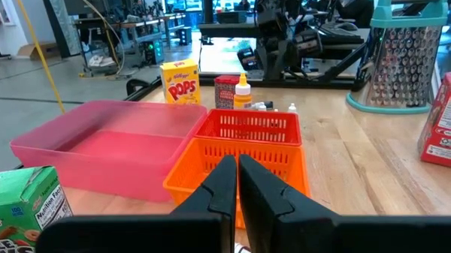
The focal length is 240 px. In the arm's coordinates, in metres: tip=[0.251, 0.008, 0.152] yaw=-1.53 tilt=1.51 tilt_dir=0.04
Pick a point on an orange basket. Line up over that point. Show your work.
Orange basket: pixel (281, 158)
Spot straight below the gripper: below the image
Error right in the image ~ 0.078 m
Error up in the image ~ 0.184 m
Image right, in the arm's axes = (cos(yaw), sin(yaw)) = (cos(-1.53), sin(-1.53)) = (0.041, -0.999)
Image up, in the arm's axes = (-sin(yaw), cos(yaw)) = (0.999, 0.041)
Move = error right * image right + error up * image up = 0.078 * (0.041, -0.999) + 0.184 * (0.999, 0.041) = (0.187, -0.070) m
New position = tip + move = (0.251, 0.008) + (0.187, -0.070) = (0.438, -0.062) m
Length of the move = sqrt(0.187**2 + (-0.070)**2) = 0.200 m
Lined up before the move (within 0.02 m)? 0.200 >= 0.02, so no
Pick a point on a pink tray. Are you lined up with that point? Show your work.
Pink tray: pixel (113, 144)
Spot straight below the gripper: below the image
Error right in the image ~ -0.203 m
Error up in the image ~ 0.309 m
Image right, in the arm's axes = (cos(yaw), sin(yaw)) = (cos(-1.53), sin(-1.53)) = (0.041, -0.999)
Image up, in the arm's axes = (-sin(yaw), cos(yaw)) = (0.999, 0.041)
Move = error right * image right + error up * image up = -0.203 * (0.041, -0.999) + 0.309 * (0.999, 0.041) = (0.300, 0.215) m
New position = tip + move = (0.251, 0.008) + (0.300, 0.215) = (0.551, 0.223) m
Length of the move = sqrt(0.300**2 + 0.215**2) = 0.369 m
Lined up (within 0.02 m)? 0.369 >= 0.02, so no
